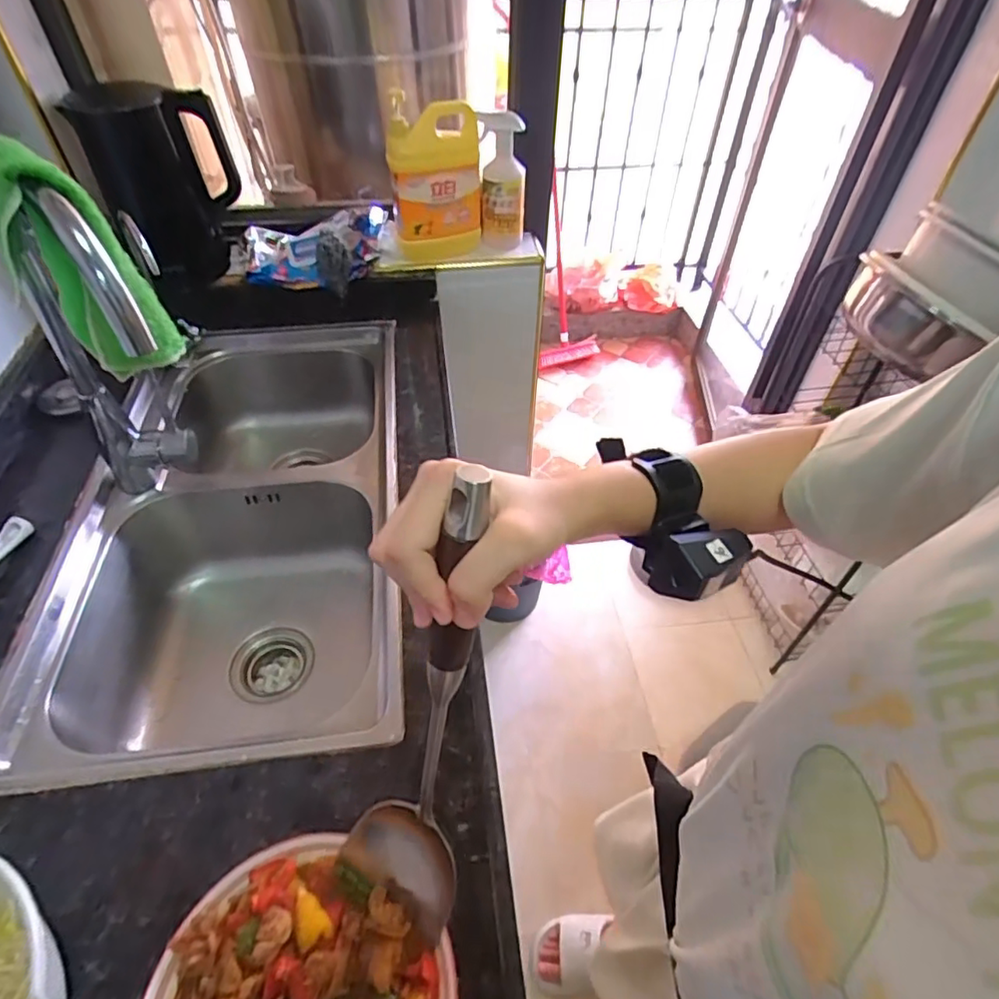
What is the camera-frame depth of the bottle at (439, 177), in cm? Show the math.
Edges: (430, 104), (437, 262)
True size across the view ≈ 27.3 cm
Size in the image = sqrt((437 - 430)^2 + (262 - 104)^2) = 158 px
Focal length ≈ 580 px
Distance from the camera = focal length * true size / size in the image = 580 * 27.3 / 158 = 100.2 cm
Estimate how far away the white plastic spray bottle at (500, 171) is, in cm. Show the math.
Edges: (500, 111), (506, 247)
True size across the view ≈ 24.2 cm
Size in the image = sqrt((506 - 500)^2 + (247 - 111)^2) = 136 px
Distance from the camera = focal length * true size / size in the image = 580 * 24.2 / 136 = 103.2 cm
